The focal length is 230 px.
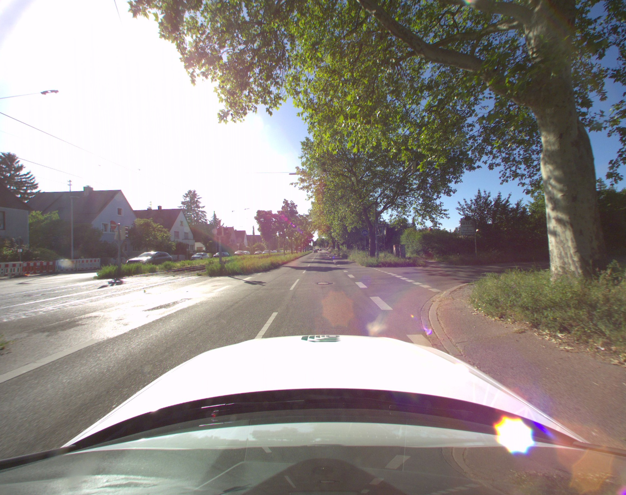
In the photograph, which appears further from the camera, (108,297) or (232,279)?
(232,279)

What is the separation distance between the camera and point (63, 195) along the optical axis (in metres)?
35.3

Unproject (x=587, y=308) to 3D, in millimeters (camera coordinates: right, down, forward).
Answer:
(3946, 900, 3424)

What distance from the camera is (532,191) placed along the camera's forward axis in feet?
72.5

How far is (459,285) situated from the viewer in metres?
7.83

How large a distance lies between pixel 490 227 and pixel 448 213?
162 inches

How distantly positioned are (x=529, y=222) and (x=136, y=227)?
45693mm

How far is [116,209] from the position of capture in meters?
35.2

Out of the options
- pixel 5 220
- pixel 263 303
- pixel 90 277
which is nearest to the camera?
pixel 263 303

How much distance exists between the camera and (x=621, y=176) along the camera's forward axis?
735cm

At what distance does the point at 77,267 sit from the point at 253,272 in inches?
747

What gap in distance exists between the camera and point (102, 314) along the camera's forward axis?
18.5ft

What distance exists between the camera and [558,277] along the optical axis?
4.11m

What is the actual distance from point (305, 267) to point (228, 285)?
366 inches

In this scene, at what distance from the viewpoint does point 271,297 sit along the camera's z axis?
286 inches

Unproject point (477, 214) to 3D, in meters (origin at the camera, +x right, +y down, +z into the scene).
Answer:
(12.69, -2.47, 18.61)

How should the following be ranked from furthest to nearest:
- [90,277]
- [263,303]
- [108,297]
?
[90,277] > [108,297] > [263,303]

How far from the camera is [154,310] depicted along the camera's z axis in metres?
5.93

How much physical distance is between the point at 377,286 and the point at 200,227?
220ft

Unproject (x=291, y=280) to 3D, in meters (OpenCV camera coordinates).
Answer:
(-1.26, 1.61, 11.27)

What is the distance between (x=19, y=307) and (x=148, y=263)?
53.5 ft

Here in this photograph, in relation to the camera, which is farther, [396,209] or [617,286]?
[396,209]

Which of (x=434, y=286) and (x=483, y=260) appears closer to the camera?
(x=434, y=286)
